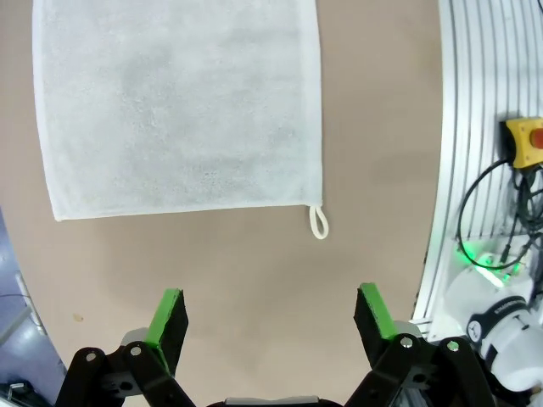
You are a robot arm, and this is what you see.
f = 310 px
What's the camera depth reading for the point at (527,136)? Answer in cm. About 36.4 cm.
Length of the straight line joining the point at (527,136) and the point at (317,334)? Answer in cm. About 45.4 cm.
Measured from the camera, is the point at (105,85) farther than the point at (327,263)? No.
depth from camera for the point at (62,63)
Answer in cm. About 27.2 cm.
